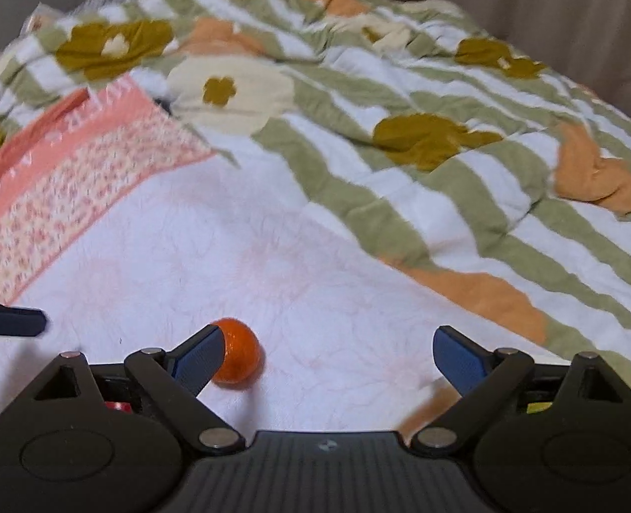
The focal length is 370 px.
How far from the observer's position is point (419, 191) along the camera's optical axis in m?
0.48

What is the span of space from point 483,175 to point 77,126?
53.2 cm

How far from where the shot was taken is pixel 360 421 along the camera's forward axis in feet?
0.62

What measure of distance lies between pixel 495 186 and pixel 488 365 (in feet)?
1.52

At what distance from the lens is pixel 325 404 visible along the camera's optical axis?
196 millimetres

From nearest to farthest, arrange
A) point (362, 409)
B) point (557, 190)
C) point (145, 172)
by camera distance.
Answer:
point (362, 409) → point (145, 172) → point (557, 190)

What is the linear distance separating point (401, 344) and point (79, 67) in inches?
38.65

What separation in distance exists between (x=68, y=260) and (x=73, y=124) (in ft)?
0.63

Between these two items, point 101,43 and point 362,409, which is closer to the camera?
point 362,409

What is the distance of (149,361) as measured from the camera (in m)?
0.09

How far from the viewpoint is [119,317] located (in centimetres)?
22.2

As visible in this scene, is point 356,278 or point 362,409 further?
point 356,278

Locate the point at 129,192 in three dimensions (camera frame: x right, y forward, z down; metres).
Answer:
(-0.156, 0.280, -0.052)

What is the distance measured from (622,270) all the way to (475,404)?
1.994ft

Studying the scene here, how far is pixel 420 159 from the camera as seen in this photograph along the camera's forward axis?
0.54 meters

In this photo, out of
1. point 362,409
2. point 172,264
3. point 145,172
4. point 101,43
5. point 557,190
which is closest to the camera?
point 362,409

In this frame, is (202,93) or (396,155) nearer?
(396,155)

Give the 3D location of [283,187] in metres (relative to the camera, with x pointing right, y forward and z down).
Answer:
(-0.045, 0.519, -0.098)

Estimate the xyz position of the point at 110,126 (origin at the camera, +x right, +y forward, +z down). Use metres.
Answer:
(-0.223, 0.341, -0.138)

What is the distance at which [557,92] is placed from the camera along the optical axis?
69.1 cm

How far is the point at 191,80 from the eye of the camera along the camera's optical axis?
64.3 cm

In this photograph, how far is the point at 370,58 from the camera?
681 millimetres

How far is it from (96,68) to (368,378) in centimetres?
96.3
